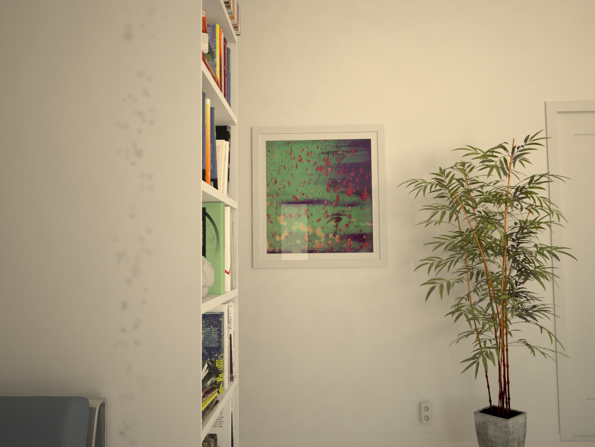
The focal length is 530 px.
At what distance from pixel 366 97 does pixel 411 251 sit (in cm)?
99

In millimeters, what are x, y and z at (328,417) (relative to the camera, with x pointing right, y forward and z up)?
(184, 3175, -1164)

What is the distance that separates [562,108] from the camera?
322 cm

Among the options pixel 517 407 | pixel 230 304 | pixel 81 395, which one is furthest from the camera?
pixel 517 407

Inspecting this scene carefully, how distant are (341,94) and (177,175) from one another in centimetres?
199

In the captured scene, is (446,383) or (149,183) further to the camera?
(446,383)

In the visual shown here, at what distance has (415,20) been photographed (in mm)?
3290

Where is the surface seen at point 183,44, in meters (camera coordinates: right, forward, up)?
(-0.33, 1.54, 0.52)

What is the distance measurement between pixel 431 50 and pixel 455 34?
176 millimetres

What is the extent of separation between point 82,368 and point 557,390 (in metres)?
2.77

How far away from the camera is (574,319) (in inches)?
125

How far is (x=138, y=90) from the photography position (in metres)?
1.53

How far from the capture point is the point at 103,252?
1510mm

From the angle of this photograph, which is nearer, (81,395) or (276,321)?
(81,395)

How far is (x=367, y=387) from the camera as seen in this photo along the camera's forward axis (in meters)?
3.18

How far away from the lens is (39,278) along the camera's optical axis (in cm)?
151

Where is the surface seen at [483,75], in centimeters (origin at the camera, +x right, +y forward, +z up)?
(115, 326, 92)

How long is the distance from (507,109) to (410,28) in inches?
31.0

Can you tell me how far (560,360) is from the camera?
3.13 m

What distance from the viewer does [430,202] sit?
10.6 ft

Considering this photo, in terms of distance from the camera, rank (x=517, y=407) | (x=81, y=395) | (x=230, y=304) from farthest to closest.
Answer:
1. (x=517, y=407)
2. (x=230, y=304)
3. (x=81, y=395)

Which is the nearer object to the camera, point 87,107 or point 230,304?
point 87,107

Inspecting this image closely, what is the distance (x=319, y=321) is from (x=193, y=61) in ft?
6.68
